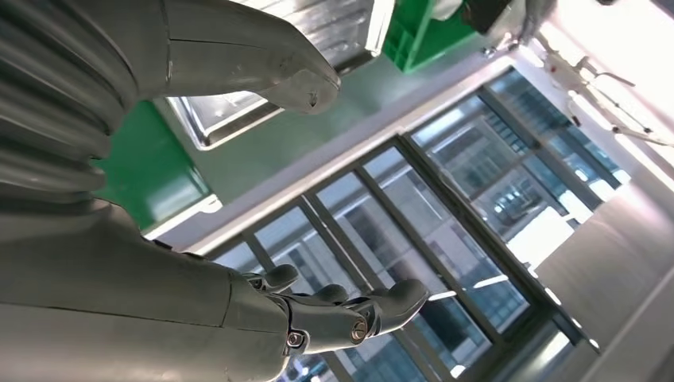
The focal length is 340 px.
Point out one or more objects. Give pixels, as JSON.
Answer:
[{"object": "panes", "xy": [509, 192]}]

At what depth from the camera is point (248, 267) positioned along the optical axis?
7.265ft
